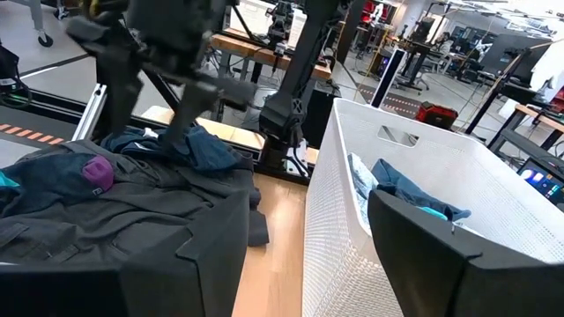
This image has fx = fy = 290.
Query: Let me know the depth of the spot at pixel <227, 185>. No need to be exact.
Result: 50 centimetres
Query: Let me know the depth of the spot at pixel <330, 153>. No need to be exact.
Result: 45 centimetres
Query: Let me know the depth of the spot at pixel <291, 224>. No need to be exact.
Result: 54 centimetres
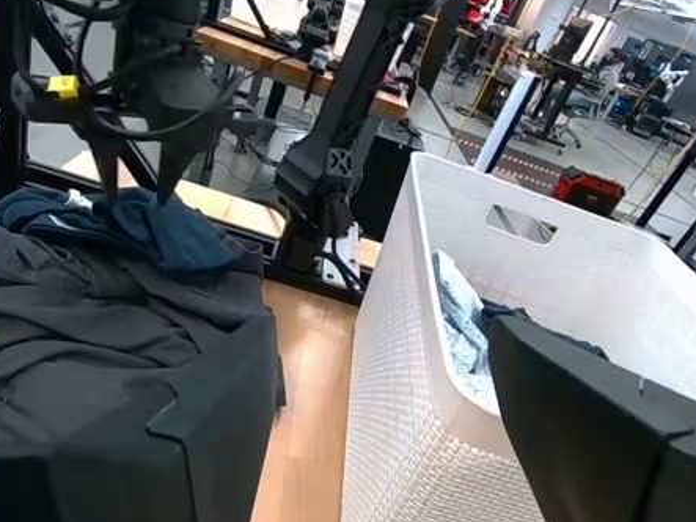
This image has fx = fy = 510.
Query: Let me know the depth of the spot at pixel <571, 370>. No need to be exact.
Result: 8 centimetres
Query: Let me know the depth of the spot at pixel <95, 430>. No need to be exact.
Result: 6 centimetres
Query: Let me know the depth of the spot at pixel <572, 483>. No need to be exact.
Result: 8 centimetres
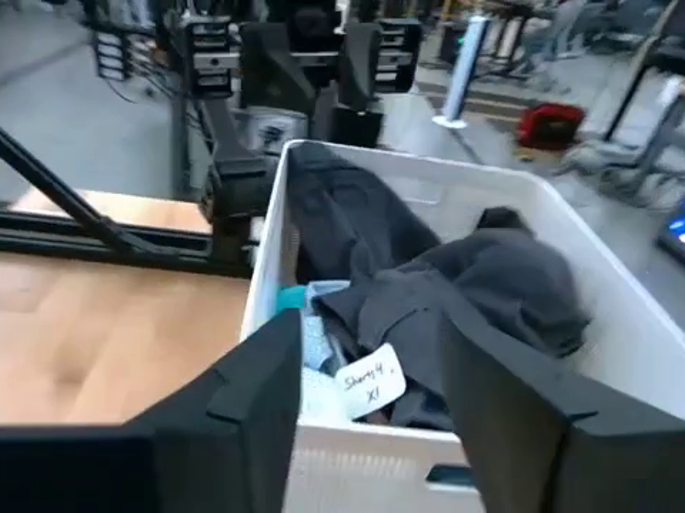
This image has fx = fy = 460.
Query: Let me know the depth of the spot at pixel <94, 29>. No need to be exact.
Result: 179 centimetres
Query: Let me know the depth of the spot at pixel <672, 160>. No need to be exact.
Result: 355 centimetres
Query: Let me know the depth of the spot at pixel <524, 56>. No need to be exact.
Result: 499 centimetres
